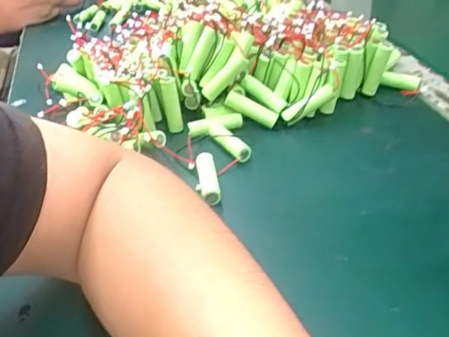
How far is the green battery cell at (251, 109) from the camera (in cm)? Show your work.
Endpoints: (226, 96), (276, 122)
Physical size ≈ 5.1 cm
Apparent size = √((276 − 226)² + (122 − 96)²) = 56 px
Focal length ≈ 520 px
Depth = focal length × physical size ÷ apparent size = 520 × 5.1 ÷ 56 = 47.4 cm
